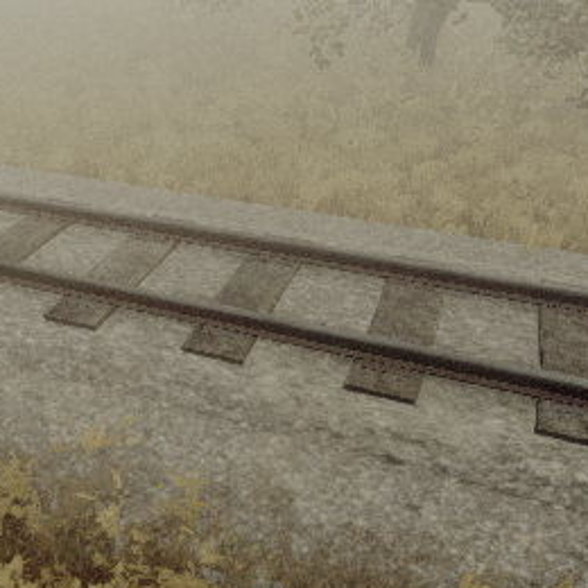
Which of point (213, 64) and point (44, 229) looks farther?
point (213, 64)

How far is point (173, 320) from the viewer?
6638 millimetres

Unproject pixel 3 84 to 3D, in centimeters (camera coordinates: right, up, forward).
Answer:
(-619, 442, 1485)

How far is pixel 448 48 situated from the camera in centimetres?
1827

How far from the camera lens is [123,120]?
1301 cm

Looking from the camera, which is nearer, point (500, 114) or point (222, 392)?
point (222, 392)

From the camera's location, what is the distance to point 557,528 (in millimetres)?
5095

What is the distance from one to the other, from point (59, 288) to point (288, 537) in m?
3.45

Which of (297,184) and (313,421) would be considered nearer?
(313,421)

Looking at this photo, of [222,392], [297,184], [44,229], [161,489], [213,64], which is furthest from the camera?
[213,64]

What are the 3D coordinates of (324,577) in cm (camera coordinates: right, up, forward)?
(17, -183, 463)

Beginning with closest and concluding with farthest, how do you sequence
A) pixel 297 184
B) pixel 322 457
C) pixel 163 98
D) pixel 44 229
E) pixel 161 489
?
pixel 161 489, pixel 322 457, pixel 44 229, pixel 297 184, pixel 163 98

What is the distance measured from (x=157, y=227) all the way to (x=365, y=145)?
5.18m

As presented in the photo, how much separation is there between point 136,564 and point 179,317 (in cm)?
245

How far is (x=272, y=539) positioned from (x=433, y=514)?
1105 mm

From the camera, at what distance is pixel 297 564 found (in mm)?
4669

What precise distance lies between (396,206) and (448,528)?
551cm

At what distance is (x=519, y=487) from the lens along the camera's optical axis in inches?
210

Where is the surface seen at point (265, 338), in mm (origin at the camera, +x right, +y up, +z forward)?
(-291, -403, 6397)

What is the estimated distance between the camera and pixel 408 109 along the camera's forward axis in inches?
539

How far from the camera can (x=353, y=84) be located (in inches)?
611

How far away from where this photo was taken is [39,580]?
4570 millimetres

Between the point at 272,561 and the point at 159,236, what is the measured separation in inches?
171
